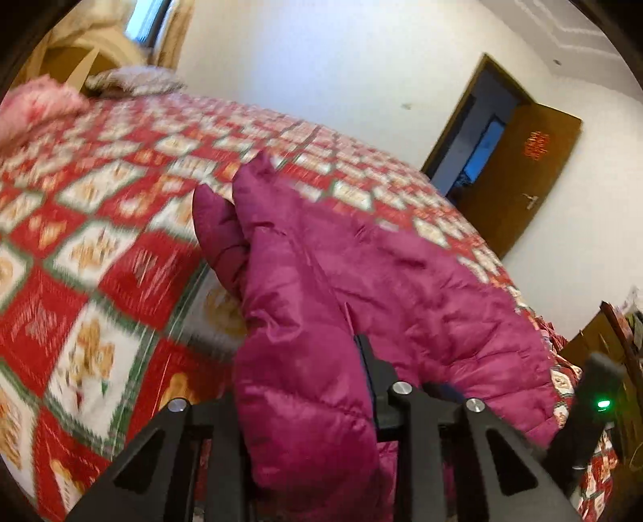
Which one is farther, camera-wise: the point at (360,172) or the point at (163,376)?

point at (360,172)

How much distance lies between the point at (463,444) and the point at (163,376), point to point, in inches? No need to be exact.

6

Tell me how far into the scene the point at (511,121) sits, measured from the camera. Use inches. No need to be exact.

70

Give me the depth of the point at (482,217). Use inches. No need to be exact.

87

Camera distance of the point at (463,444), in inches? No need to be exact.

2

depth of the point at (149,117)
Use inches. No need to be exact.

19

